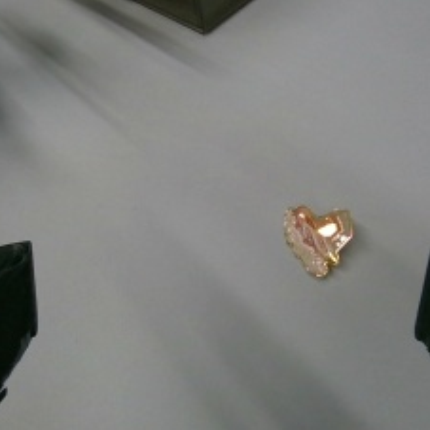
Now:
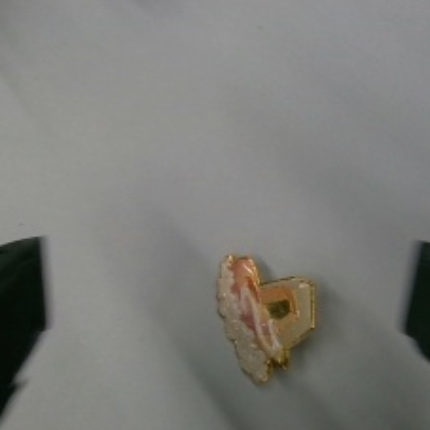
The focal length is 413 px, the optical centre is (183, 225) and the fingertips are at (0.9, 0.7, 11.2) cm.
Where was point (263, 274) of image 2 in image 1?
[316, 212]
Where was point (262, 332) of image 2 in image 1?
[319, 246]
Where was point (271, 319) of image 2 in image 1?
[325, 237]
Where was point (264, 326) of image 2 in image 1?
[320, 242]
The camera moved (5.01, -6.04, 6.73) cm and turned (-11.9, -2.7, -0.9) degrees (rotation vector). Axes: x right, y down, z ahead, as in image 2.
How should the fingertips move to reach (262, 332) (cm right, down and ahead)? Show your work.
Same point in image 1: (319, 246)
Lens distortion: small
Corrected for the turn = (319, 246) rotated by (11.9, 2.7, 0.9) degrees = (343, 162)
Shift in y = 162 - 332 = -170 px
Pixels from centre = 162 - 225 = -63 px
Depth = (focal length · move down - pixels from centre · move ahead) / shift = (413 · (-6.04) - (-63) · 6.73) / (-170) = (-2494.52 - (-423.99)) / (-170) = -2070.53 / (-170) = 12.2 cm
Right of the camera = (x - centre x) · depth / focal length = (262 - 183) · 12.2 / 413 = 2.3 cm
Down from the camera = (y - centre y) · depth / focal length = (332 - 225) · 12.2 / 413 = 3.2 cm
Offset = (right, down, depth) - fingertips = (2.3, 3.2, 12.2) - (0.9, 0.7, 11.2) = (1.4, 2.5, 1.0) cm
Between the fingers? no
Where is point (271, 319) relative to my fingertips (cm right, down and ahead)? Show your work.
Same point in image 1: (325, 237)
Lens distortion: small
Corrected for the turn = (325, 237) rotated by (11.9, 2.7, 0.9) degrees = (350, 152)
Shift in y = 152 - 319 = -167 px
Pixels from centre = 152 - 225 = -73 px
Depth = (focal length · move down - pixels from centre · move ahead) / shift = (413 · (-6.04) - (-73) · 6.73) / (-167) = (-2494.52 - (-491.29)) / (-167) = -2003.23 / (-167) = 12.0 cm
Right of the camera = (x - centre x) · depth / focal length = (271 - 183) · 12.0 / 413 = 2.6 cm
Down from the camera = (y - centre y) · depth / focal length = (319 - 225) · 12.0 / 413 = 2.7 cm
Offset = (right, down, depth) - fingertips = (2.6, 2.7, 12.0) - (0.9, 0.7, 11.2) = (1.7, 2.0, 0.8) cm
Between the fingers? no
